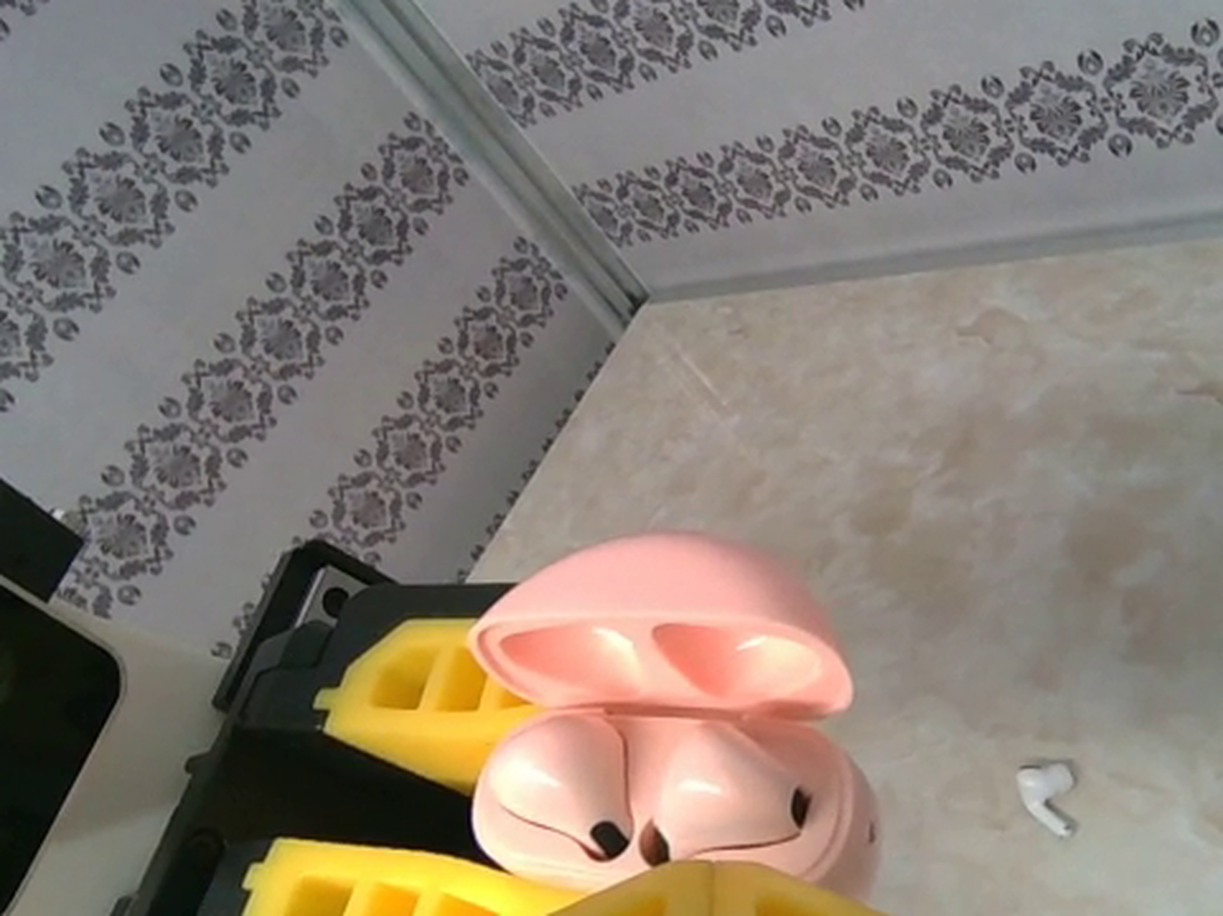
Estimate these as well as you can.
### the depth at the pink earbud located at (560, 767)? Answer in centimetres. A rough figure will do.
11

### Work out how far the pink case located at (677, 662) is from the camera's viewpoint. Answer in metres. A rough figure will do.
0.11

